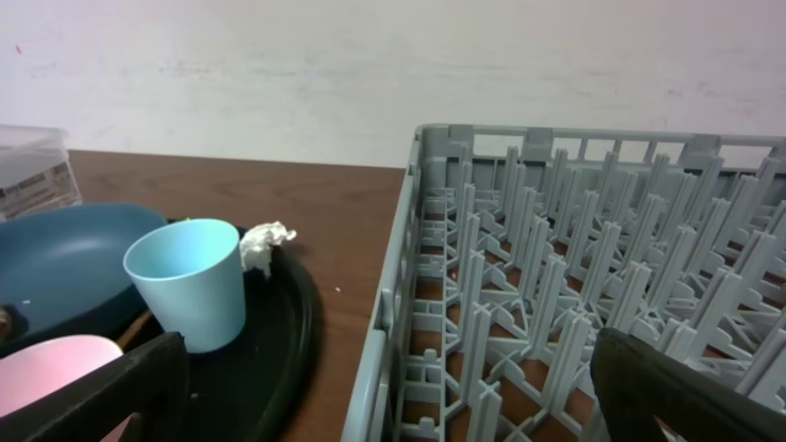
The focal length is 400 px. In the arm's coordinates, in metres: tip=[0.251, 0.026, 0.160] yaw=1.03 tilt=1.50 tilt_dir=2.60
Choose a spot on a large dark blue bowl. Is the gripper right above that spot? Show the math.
Large dark blue bowl: at (69, 295)
Spot straight below the gripper: below the image
Offset right in the image ≈ -0.300 m
Offset up in the image ≈ 0.218 m
Image right, in the arm's axes = (cos(yaw), sin(yaw)) = (cos(1.03), sin(1.03)) = (0.515, 0.857)
Image up, in the arm's axes = (-sin(yaw), cos(yaw)) = (-0.857, 0.515)
Move = offset right × image right + offset up × image up = -0.300 × (0.515, 0.857) + 0.218 × (-0.857, 0.515) = (-0.341, -0.145) m
Target = tip + move = (0.251, 0.026) + (-0.341, -0.145) = (-0.090, -0.119) m
Length of the move = √((-0.341)² + (-0.145)²) = 0.371 m
Lined up (within 0.02 m)? 0.371 ≥ 0.02, so no
